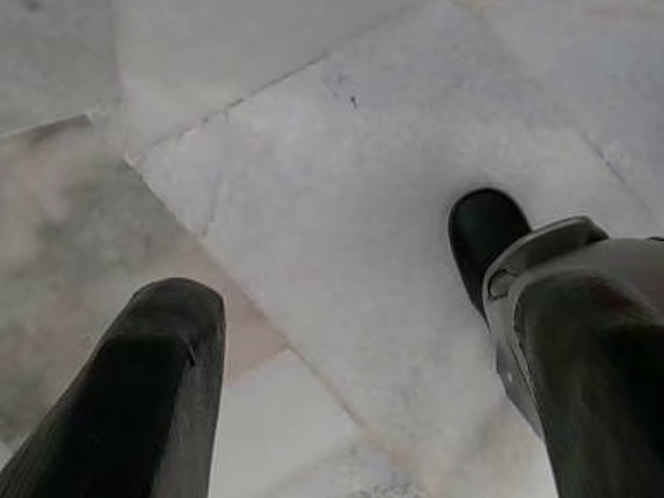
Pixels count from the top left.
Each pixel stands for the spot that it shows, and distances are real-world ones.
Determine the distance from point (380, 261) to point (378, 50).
7.3 in
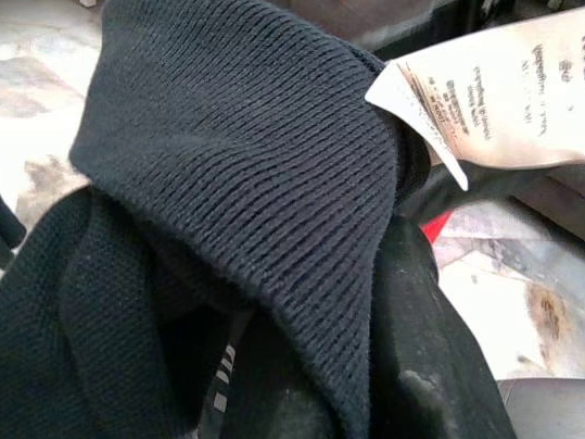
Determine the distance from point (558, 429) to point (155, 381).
12.0 in
